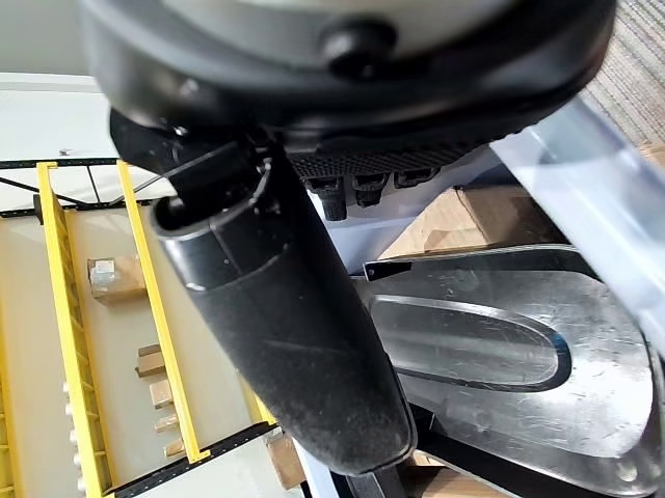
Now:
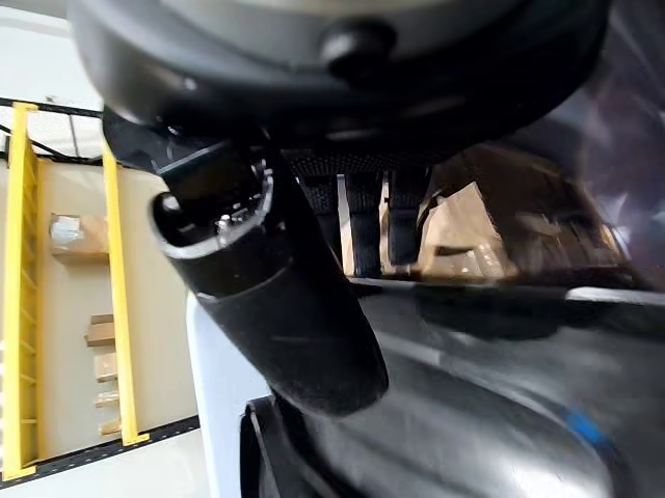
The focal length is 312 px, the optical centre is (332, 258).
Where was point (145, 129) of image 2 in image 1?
on the gripper
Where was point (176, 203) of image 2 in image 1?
on the gripper
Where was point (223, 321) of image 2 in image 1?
on the gripper
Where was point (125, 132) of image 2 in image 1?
on the gripper
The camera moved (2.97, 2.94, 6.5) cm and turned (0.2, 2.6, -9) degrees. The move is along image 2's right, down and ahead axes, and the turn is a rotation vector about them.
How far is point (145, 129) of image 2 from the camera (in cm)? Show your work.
In image 1: it moves with the camera, so can't triangulate
Estimated depth ≈ 5.5 cm
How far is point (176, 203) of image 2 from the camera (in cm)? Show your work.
In image 1: it moves with the camera, so can't triangulate
Estimated depth ≈ 6.0 cm
